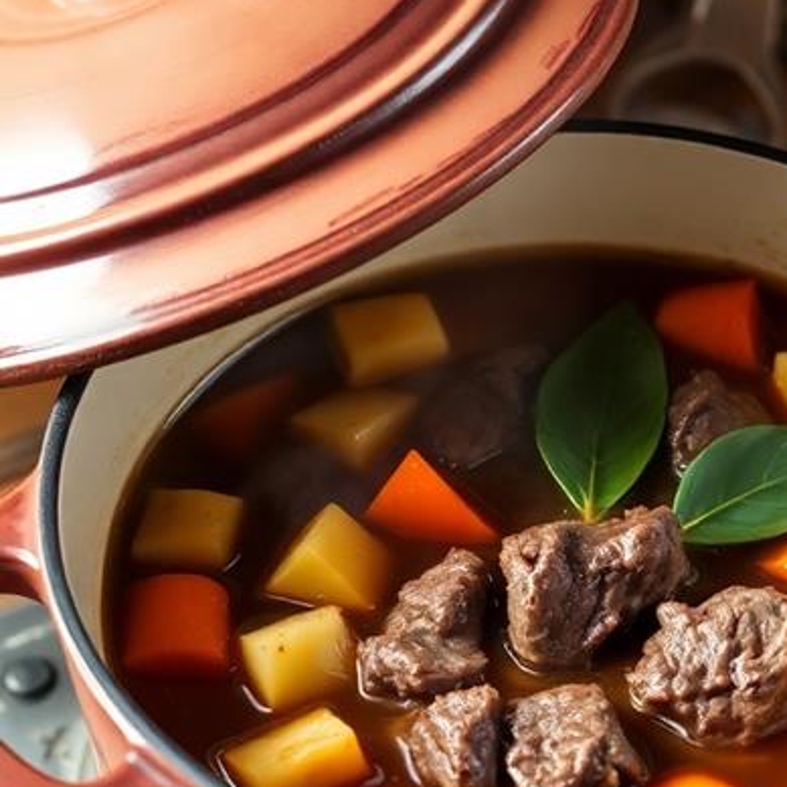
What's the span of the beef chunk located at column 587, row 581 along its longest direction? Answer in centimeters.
Around 4.3 cm long.
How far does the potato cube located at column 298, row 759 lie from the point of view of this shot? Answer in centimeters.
About 71.2 cm.
